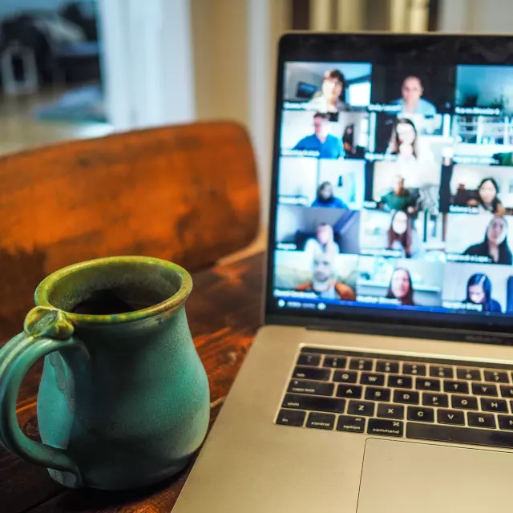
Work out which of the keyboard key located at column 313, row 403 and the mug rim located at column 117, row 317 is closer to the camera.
mug rim
